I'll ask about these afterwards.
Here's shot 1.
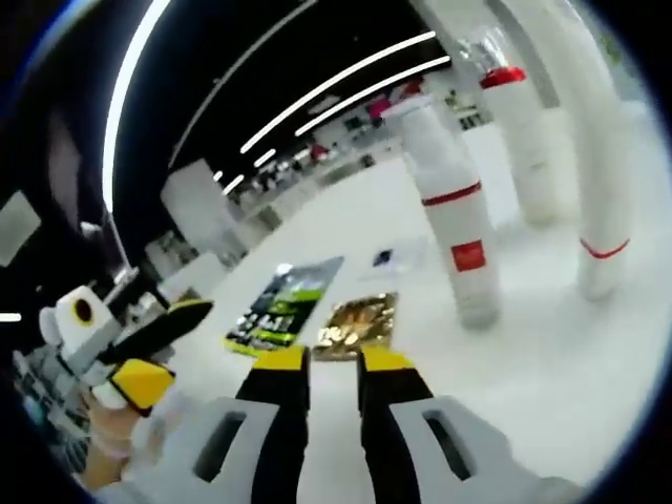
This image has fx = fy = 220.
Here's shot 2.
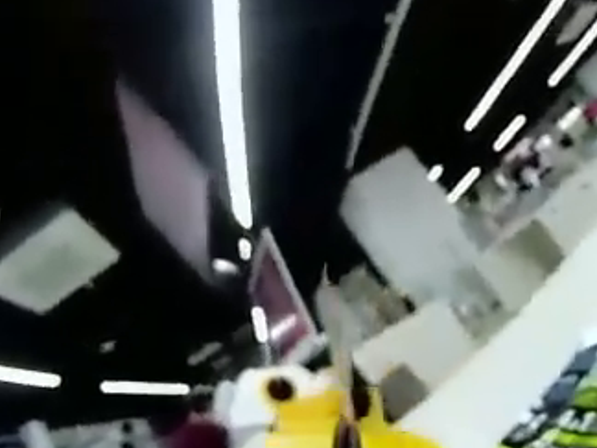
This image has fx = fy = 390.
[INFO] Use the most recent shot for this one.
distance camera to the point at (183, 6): 202.3 cm
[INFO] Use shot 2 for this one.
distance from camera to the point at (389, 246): 451.6 cm
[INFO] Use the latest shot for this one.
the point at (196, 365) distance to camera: 510.4 cm
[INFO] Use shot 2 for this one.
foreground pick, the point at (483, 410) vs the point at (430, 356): the point at (483, 410)
